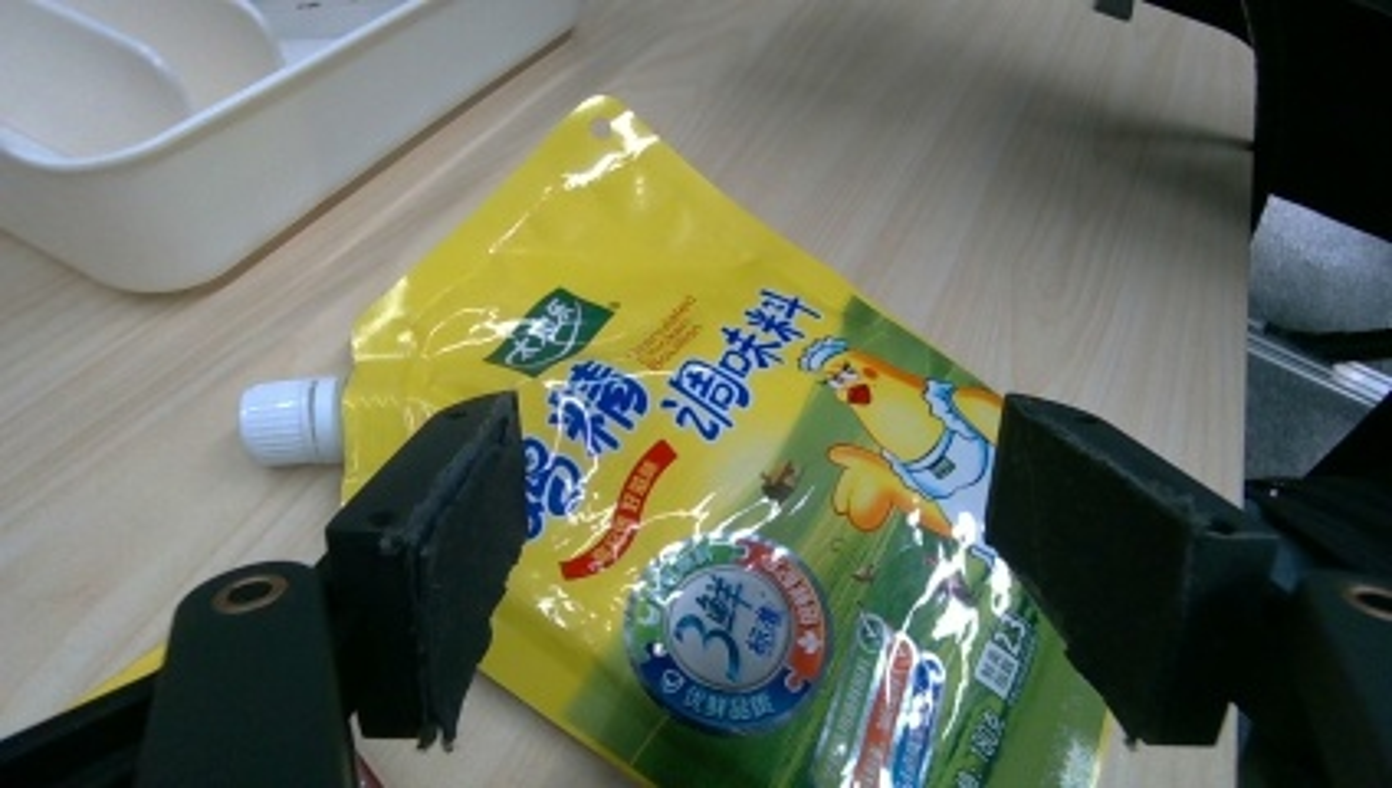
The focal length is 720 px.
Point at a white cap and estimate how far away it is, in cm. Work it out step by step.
Pixel: (293, 408)
Edge pixels: (289, 382), (292, 464)
Span in the image = √((292 − 289)² + (464 − 382)²) = 82 px
Real span ≈ 1.9 cm
Depth = focal length × real span / span in the image = 720 × 1.9 / 82 = 16.7 cm
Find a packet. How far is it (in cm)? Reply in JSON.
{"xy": [769, 628], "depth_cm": 14.9}
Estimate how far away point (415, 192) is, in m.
0.236
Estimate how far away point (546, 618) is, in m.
0.149
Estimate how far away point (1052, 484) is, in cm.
8.9
